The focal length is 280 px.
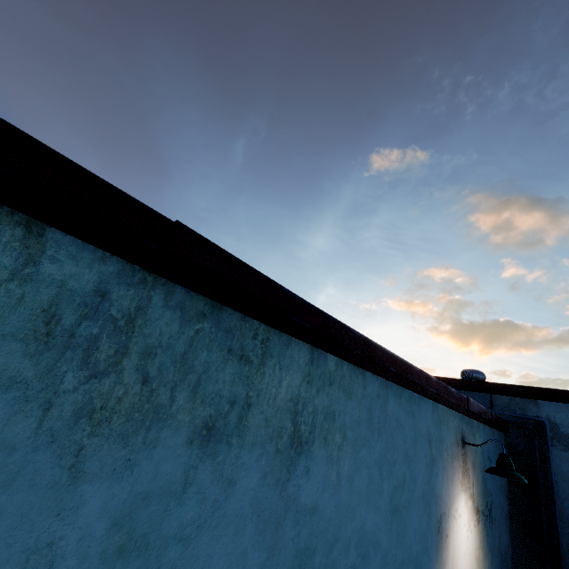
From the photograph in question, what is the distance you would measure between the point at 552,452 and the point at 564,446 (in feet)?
0.79

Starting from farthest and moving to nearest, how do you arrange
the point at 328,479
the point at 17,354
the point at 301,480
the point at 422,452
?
1. the point at 422,452
2. the point at 328,479
3. the point at 301,480
4. the point at 17,354

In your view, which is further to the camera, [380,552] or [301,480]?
[380,552]

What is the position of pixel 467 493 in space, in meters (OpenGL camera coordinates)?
(2.67, -3.06, -4.16)

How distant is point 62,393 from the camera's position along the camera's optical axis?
1.11 meters

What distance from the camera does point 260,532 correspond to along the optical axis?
1.65 meters

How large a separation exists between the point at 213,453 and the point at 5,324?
110cm

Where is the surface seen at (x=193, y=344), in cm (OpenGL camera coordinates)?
(-48, -32, -151)

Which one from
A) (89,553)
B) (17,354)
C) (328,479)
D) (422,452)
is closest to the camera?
(17,354)

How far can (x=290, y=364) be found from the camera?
78.0 inches

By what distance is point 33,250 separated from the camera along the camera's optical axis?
3.60 ft

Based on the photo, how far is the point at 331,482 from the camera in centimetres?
213

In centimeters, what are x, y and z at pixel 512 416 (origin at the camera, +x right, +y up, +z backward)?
(504, -292, -629)

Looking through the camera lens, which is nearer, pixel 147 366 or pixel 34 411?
pixel 34 411

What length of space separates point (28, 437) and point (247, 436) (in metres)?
1.02

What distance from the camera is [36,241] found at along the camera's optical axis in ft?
3.63

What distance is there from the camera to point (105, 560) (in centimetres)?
114

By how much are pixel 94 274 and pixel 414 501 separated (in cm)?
367

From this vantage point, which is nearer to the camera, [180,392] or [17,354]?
[17,354]

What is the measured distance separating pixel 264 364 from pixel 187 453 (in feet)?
2.09

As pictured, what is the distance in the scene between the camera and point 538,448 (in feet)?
18.9

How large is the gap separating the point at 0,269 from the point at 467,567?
589cm

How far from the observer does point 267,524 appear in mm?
1693
